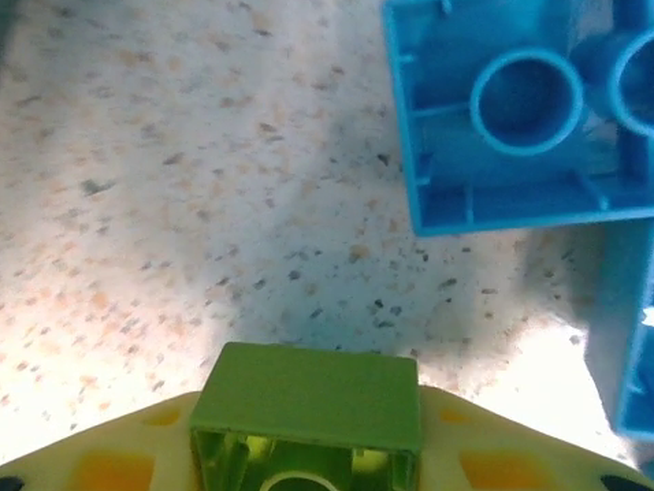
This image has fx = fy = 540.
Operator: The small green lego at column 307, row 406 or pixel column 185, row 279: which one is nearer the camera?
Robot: small green lego at column 307, row 406
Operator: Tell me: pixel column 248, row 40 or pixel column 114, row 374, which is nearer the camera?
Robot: pixel column 248, row 40
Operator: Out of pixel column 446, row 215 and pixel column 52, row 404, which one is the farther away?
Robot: pixel column 52, row 404
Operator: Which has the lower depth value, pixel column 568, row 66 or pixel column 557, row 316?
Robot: pixel column 568, row 66
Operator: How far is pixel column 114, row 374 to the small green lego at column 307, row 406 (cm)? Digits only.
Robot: 6.9
